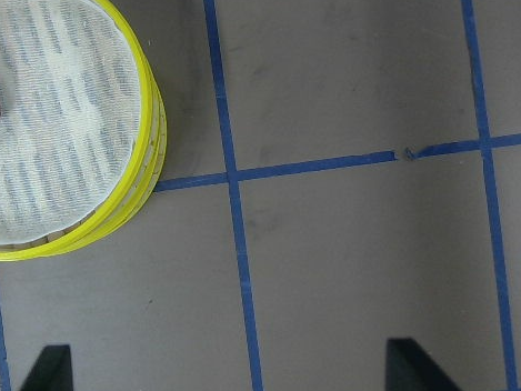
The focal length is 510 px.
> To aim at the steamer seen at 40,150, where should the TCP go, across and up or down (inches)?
5.1 to the left, 1.8 up
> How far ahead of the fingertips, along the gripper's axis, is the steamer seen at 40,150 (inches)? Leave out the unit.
9.9
